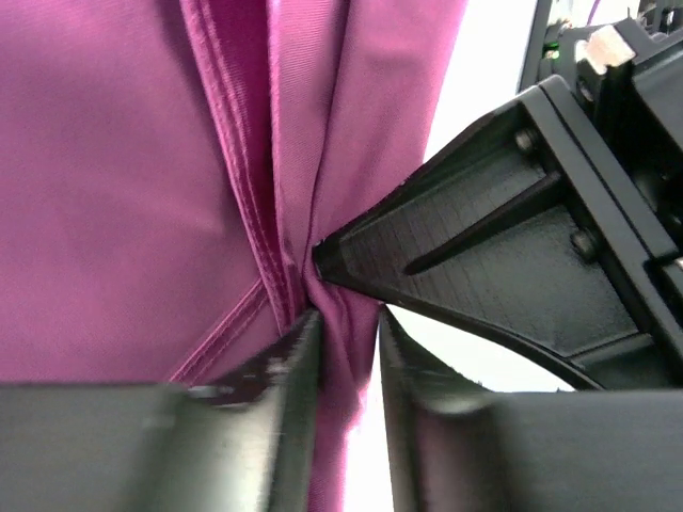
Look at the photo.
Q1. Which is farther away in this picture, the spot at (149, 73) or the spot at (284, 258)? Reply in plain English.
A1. Looks like the spot at (284, 258).

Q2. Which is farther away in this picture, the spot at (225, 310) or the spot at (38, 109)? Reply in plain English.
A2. Looks like the spot at (225, 310).

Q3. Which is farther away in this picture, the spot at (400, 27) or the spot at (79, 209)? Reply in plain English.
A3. Looks like the spot at (400, 27).

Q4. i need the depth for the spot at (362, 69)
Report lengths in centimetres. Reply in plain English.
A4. It's roughly 12.9 cm from the lens.

